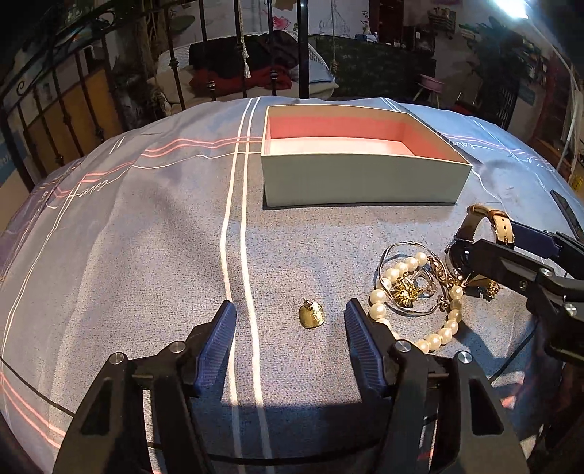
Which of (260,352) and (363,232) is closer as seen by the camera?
(260,352)

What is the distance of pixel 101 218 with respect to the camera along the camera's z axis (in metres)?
0.181

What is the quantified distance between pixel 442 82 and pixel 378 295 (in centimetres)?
313.4

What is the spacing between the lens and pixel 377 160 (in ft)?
0.502

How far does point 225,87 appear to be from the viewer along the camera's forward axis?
0.974 m

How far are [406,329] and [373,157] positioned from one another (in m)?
0.121

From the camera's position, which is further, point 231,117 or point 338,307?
point 231,117

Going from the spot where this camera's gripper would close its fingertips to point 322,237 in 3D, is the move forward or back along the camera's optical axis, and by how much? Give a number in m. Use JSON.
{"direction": "forward", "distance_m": 0.027}

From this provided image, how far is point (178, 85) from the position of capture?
532mm

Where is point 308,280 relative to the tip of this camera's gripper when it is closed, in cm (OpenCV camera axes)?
(1.1, -1.4, 0.3)

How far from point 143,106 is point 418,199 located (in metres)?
2.251

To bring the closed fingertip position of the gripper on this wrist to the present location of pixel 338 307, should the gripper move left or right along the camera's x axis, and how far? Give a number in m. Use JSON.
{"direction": "right", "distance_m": 0.027}

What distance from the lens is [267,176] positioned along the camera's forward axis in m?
0.162

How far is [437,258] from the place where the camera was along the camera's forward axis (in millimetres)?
132

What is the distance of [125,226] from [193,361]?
168mm

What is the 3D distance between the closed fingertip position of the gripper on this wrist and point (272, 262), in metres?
0.029

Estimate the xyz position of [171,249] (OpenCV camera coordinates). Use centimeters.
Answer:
(-8.8, 0.3, 14.7)

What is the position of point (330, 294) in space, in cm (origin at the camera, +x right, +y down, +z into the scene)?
(2.2, 2.8, 12.7)

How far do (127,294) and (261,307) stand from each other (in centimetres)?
9.8

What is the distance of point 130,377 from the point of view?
5.1 cm

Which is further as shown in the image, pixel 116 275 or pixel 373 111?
pixel 373 111

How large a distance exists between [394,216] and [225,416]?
18.3cm

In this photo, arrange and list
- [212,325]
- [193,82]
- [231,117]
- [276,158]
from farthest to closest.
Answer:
[193,82] → [231,117] → [276,158] → [212,325]

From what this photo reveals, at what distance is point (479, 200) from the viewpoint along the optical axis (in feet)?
0.586

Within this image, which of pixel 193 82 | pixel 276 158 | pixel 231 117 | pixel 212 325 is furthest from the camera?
pixel 193 82

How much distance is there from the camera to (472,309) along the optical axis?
0.367 feet

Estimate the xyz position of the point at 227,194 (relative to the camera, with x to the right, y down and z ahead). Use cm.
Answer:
(-5.6, -4.5, 19.0)
